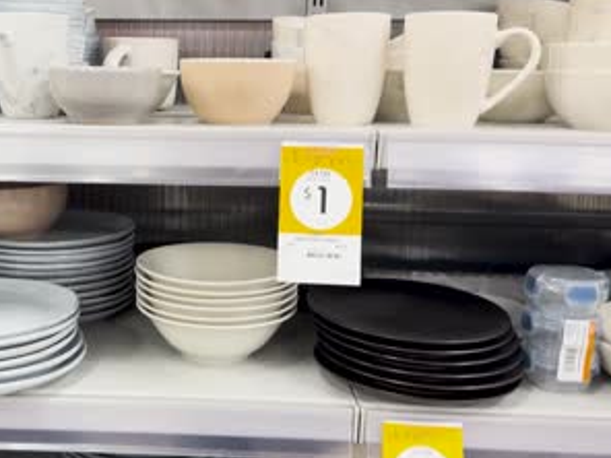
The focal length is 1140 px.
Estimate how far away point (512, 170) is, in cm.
100.5
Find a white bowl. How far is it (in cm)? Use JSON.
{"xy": [213, 296], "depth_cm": 110.8}
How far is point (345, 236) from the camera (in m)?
1.017
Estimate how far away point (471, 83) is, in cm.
104.1
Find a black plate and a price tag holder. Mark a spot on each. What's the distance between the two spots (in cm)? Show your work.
Black plate: at (417, 386), depth ≈ 102.6 cm
Price tag holder: at (320, 213), depth ≈ 101.5 cm
Offset across the image ≈ 18.0 cm
Depth offset = 102.6 − 101.5 = 1.1 cm
Total distance = √(offset across the image² + depth offset²) = √(18.0² + 1.1²) = 18.0 cm
